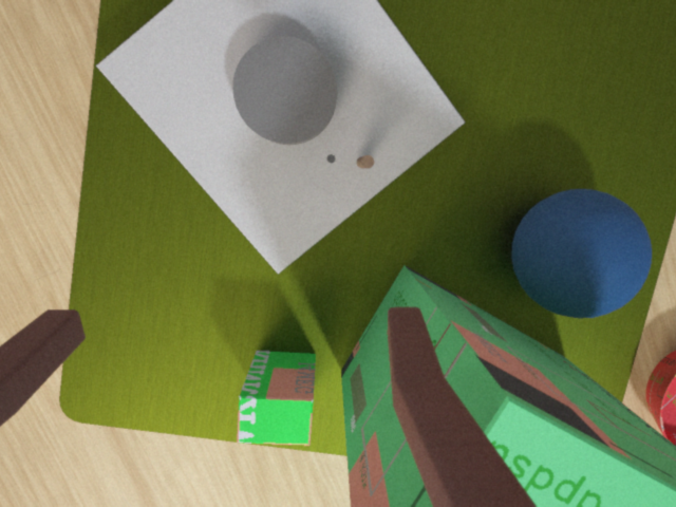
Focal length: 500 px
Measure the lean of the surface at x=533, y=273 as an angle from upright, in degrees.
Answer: about 25 deg
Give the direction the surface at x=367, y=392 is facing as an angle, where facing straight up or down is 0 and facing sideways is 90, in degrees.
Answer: about 90 deg
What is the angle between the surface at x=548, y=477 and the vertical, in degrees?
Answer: about 90 deg
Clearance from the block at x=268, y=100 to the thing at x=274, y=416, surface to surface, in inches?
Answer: about 2 inches
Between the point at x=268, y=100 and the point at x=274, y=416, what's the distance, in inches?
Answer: about 6 inches
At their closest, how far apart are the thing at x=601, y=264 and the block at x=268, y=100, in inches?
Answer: about 2 inches
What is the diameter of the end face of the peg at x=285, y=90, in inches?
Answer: about 2 inches
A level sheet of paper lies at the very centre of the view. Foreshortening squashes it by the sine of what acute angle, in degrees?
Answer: about 80 deg
